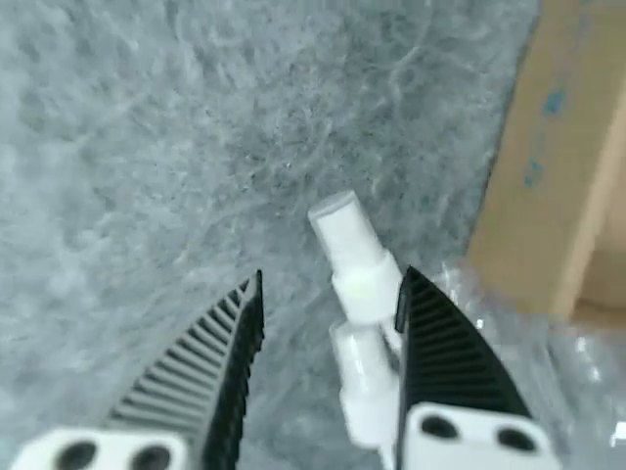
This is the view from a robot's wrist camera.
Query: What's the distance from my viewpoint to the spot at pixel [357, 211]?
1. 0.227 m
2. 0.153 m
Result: 2. 0.153 m
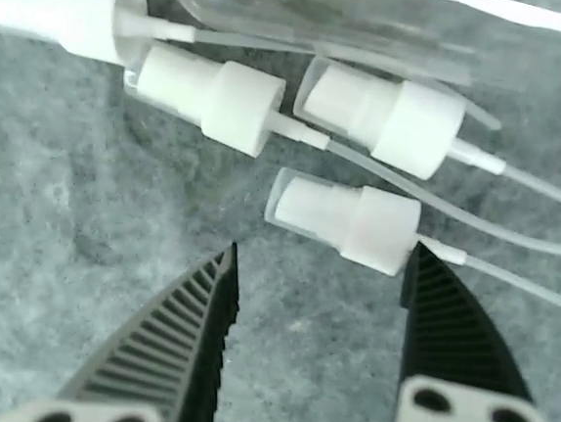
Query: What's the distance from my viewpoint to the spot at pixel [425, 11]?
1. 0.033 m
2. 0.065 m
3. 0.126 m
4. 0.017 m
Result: 3. 0.126 m
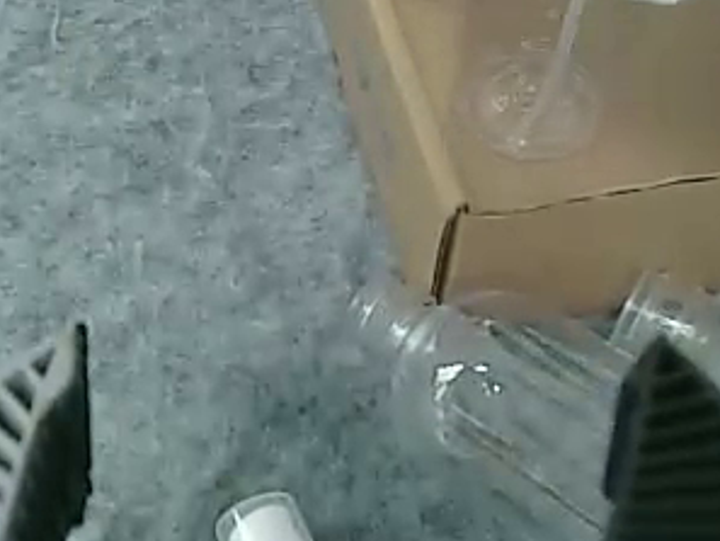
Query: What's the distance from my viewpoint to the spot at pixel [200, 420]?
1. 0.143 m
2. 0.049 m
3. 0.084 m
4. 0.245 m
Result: 4. 0.245 m
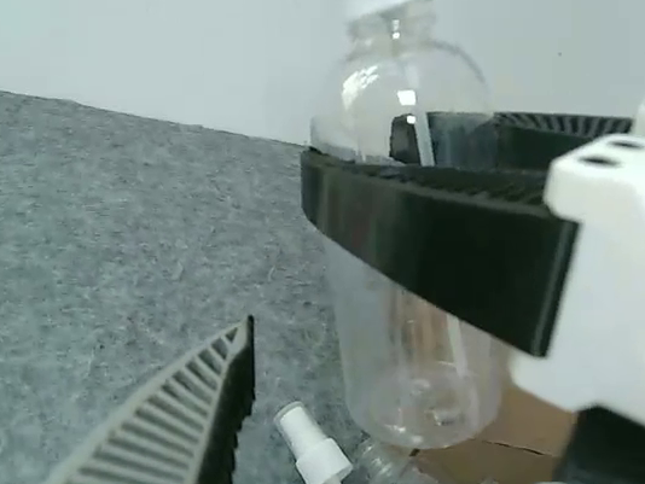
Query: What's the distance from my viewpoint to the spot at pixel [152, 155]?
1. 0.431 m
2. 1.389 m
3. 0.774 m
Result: 1. 0.431 m
